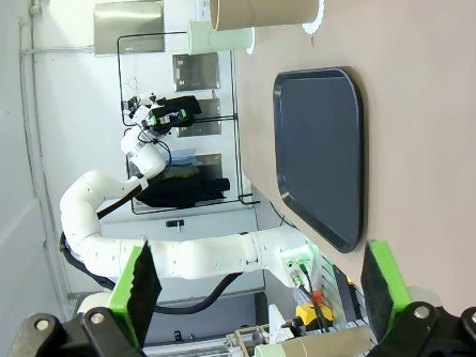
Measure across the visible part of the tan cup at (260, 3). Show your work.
Physical size: about 16.6 cm
Edges: (210, 3), (318, 3)
Apparent size = 318 - 210 = 108 px
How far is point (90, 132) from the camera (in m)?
4.022
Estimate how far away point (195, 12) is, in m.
4.185
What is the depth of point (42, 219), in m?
3.792
